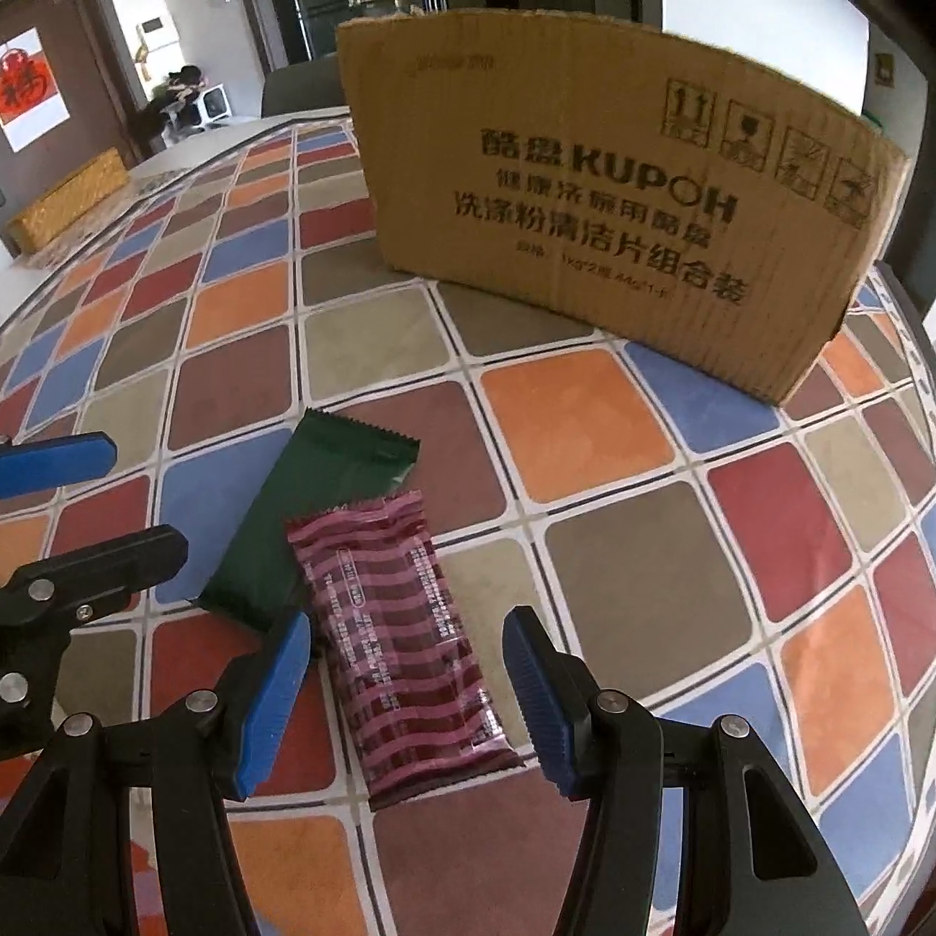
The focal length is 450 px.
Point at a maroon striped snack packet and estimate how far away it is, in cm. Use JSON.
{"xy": [421, 719], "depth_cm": 11.4}
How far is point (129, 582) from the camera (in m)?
0.100
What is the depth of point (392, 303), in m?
0.220
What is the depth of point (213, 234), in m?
0.317
